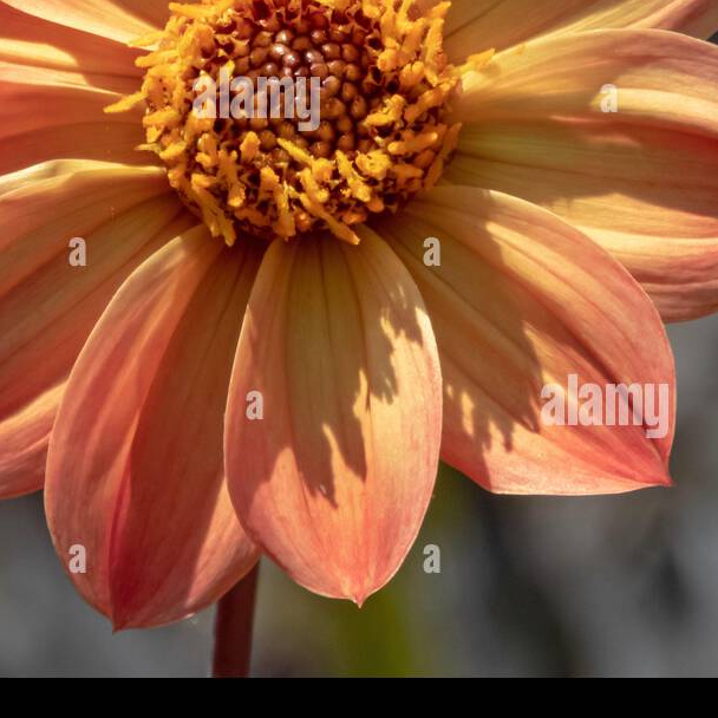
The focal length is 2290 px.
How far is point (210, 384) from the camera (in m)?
0.20
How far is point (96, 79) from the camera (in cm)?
20.5
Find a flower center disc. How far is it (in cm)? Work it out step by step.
Location: (298, 93)
Edges: (142, 149), (480, 57)
Span in pixels = sqrt((480 - 142)**2 + (149 - 57)**2) = 350 px
Physical span ~ 3.1 cm
Distance from the camera = focal length * physical span / span in pixels = 2290 * 3.1 / 350 = 20.3 cm
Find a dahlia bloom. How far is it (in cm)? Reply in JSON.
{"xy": [327, 226], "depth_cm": 20.2}
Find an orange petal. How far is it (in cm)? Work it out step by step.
Location: (154, 441)
Edges: (126, 625), (184, 232)
Span in pixels = sqrt((184 - 126)**2 + (625 - 232)**2) = 397 px
Physical span ~ 3.3 cm
Distance from the camera = focal length * physical span / span in pixels = 2290 * 3.3 / 397 = 19.0 cm
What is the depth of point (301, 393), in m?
0.20
